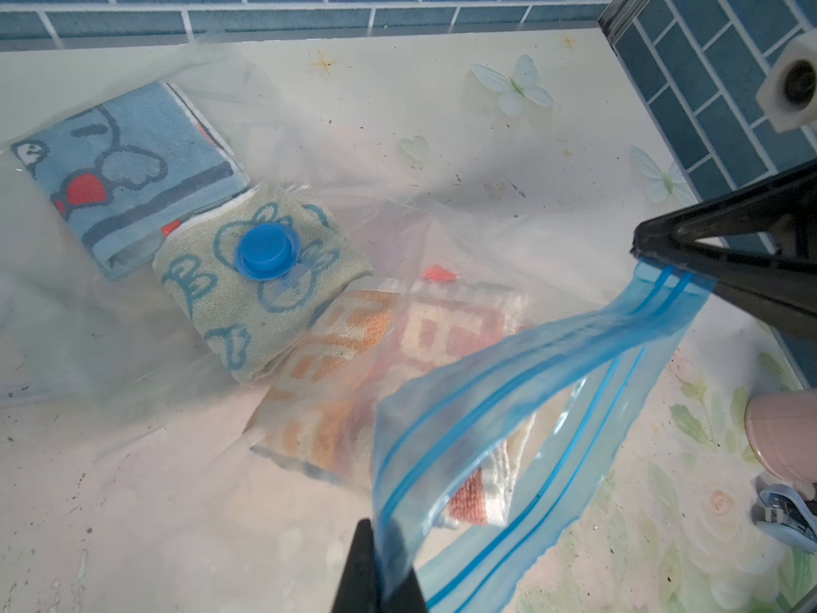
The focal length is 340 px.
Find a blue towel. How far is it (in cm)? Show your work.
Location: (130, 175)
Opposite edges: (61, 216), (200, 114)
Size in the image = √((200 − 61)² + (216 − 114)²) = 172 px
Real size ≈ 14.5 cm
Depth = focal length × real size ÷ size in the image = 340 × 14.5 ÷ 172 = 28.7 cm
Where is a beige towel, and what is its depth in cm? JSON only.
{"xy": [215, 297], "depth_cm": 27.9}
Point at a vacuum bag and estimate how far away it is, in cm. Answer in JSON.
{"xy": [120, 339], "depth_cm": 26.5}
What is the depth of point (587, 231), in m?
0.411
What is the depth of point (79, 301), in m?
0.265
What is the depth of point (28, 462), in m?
0.234
